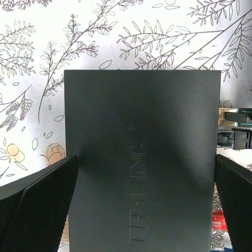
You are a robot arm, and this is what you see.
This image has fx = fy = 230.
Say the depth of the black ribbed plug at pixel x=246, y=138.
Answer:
14.4 cm
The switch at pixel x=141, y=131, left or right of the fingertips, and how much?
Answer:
0.3 cm to the left
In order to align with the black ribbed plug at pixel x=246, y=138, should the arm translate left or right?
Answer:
Right
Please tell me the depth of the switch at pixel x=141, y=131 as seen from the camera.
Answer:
14.3 cm
